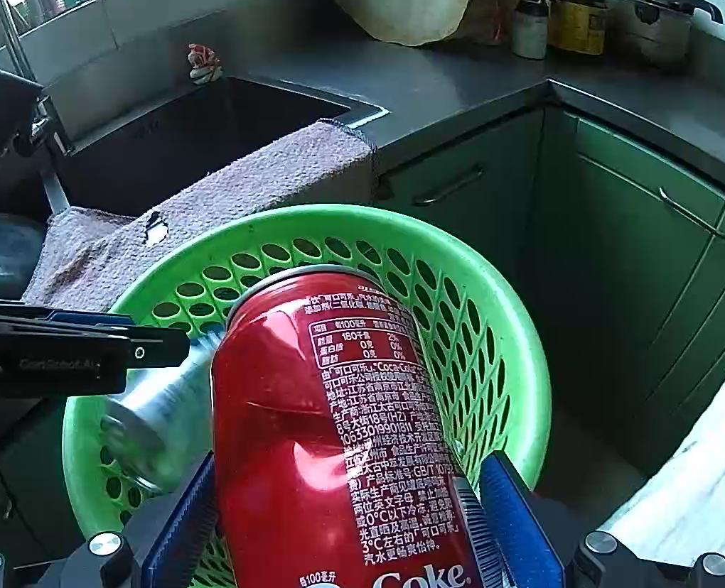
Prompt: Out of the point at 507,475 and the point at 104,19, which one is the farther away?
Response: When the point at 507,475 and the point at 104,19 are compared by camera distance, the farther is the point at 104,19.

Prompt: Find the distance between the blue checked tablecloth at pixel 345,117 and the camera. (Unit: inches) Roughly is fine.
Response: I can't answer that: there isn't a blue checked tablecloth in the photo.

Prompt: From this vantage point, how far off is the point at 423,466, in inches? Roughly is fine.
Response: The estimated depth of the point at 423,466 from the camera is 3 in.

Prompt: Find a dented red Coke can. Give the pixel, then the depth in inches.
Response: 350,486, 3 in

